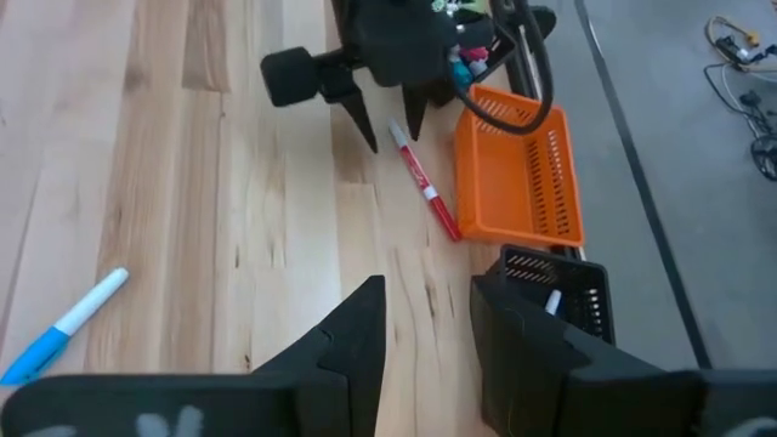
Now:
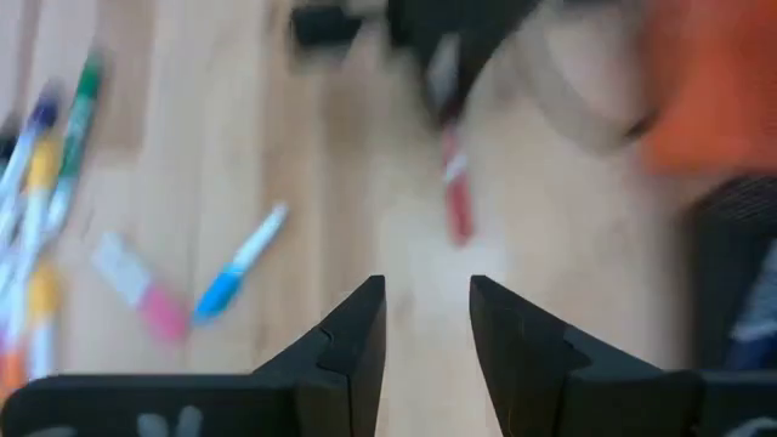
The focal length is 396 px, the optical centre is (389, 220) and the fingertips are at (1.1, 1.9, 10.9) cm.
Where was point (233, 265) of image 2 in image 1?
[61, 324]
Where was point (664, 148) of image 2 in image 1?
[464, 216]
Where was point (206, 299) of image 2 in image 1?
[22, 360]
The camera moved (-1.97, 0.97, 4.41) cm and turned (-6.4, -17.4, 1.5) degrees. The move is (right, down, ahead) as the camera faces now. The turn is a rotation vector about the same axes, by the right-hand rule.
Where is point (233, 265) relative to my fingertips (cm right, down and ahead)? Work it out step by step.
In image 1: (61, 324)
Lens distortion: small
With the camera's turn undone = (61, 324) rotated by (6.4, 17.4, -1.5) degrees = (233, 270)
Disparity in y = 270 − 265 = 5 px, too small to triangulate
Depth ≈ 26.9 cm
Right of the camera = (x − centre x) × depth / focal length = (233 − 389) × 26.9 / 396 = -10.6 cm
Down from the camera = (y − centre y) × depth / focal length = (265 − 220) × 26.9 / 396 = 3.1 cm
Offset = (right, down, depth) − fingertips = (-10.6, 3.1, 26.9) − (1.1, 1.9, 10.9) = (-11.7, 1.2, 16.0) cm
Between the fingers? no
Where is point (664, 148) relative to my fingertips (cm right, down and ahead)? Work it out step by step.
In image 1: (464, 216)
Lens distortion: small
With the camera's turn undone = (464, 216) rotated by (6.4, 17.4, -1.5) degrees = (601, 164)
Disparity in x = 601 − 664 = -63 px
Pixels from centre = 601 − 389 = 212 px
Depth = (focal length × move right − pixels from centre × move ahead) / disparity = (396 × (-1.97) − 212 × 4.41) / (-63) = (-780.12 − 934.92) / (-63) = -1715.04 / (-63) = 27.2 cm
Right of the camera ≈ 19.1 cm
Down from the camera ≈ -5.0 cm
Offset = (right, down, depth) − fingertips = (19.1, -5.0, 27.2) − (1.1, 1.9, 10.9) = (18.0, -6.9, 16.3) cm
Between the fingers? no
